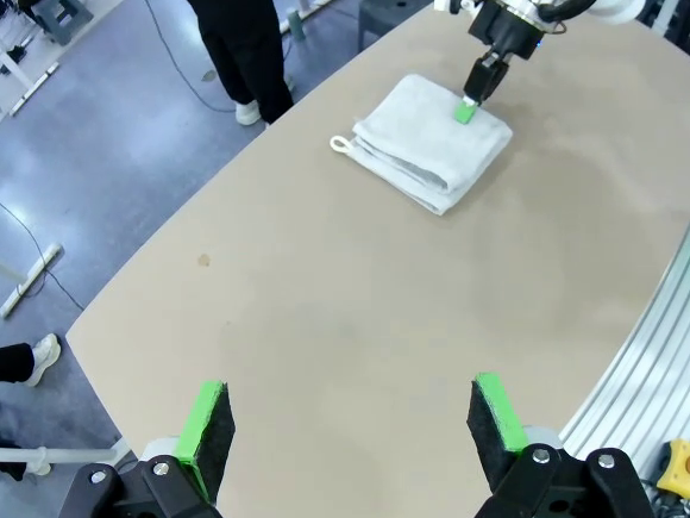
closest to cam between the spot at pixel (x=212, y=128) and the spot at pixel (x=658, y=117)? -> spot at pixel (x=658, y=117)
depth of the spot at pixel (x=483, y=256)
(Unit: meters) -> 0.533
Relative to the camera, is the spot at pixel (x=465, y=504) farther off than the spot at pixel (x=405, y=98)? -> No.
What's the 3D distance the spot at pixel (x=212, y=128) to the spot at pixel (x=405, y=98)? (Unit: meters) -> 1.452
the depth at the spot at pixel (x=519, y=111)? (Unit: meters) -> 0.608
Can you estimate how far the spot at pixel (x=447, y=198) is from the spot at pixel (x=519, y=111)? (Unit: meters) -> 0.206
